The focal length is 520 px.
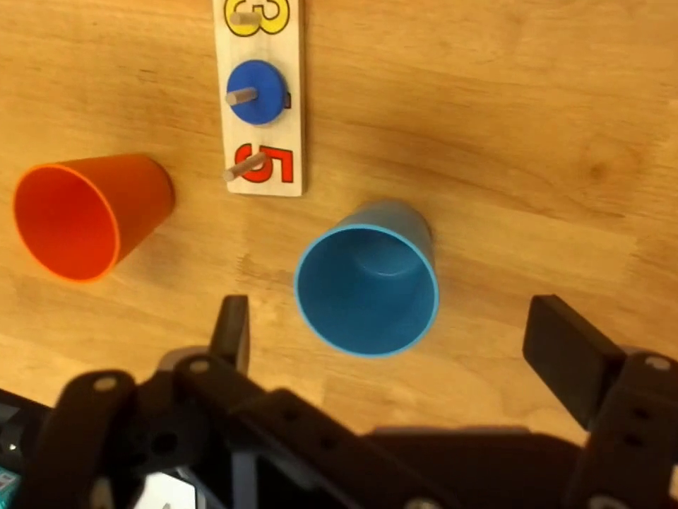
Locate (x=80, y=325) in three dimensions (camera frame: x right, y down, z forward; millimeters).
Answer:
(-233, 64, 450)

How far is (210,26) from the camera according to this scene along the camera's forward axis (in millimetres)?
325

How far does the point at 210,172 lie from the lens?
363 millimetres

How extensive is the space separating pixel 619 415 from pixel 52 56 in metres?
0.404

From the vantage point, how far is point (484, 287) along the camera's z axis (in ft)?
1.135

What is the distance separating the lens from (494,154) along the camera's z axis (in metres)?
0.314

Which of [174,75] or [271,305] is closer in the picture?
[174,75]

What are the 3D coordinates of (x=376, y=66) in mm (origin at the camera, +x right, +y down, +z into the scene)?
(22, -111, 311)

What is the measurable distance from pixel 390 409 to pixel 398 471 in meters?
0.339

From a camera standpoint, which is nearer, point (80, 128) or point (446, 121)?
point (446, 121)

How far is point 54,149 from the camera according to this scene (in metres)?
0.387

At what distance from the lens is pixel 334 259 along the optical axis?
33.0 cm

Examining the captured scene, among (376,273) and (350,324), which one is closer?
(350,324)

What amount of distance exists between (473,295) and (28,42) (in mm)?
360

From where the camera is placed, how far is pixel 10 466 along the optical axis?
864 mm

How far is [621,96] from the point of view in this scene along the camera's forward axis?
0.945 ft

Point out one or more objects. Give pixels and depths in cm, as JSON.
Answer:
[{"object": "blue cup", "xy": [364, 296], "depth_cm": 32.6}, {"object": "wooden peg strip", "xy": [262, 134], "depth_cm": 33.2}, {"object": "orange-red cup", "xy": [92, 215], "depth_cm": 37.3}]
